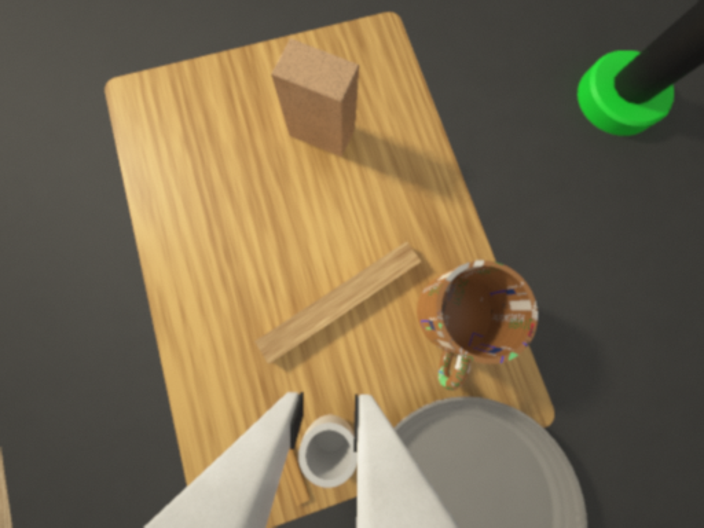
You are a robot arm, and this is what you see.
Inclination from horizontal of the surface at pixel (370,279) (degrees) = 0
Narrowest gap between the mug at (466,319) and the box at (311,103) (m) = 0.155
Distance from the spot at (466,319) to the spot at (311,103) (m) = 0.239
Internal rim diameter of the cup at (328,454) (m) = 0.035
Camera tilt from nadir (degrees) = 10
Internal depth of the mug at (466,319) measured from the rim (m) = 0.064
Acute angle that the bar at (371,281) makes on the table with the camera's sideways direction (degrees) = 34
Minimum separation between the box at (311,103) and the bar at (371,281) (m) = 0.112
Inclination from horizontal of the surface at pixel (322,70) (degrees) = 0
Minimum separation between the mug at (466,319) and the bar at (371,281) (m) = 0.021
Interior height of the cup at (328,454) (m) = 0.037
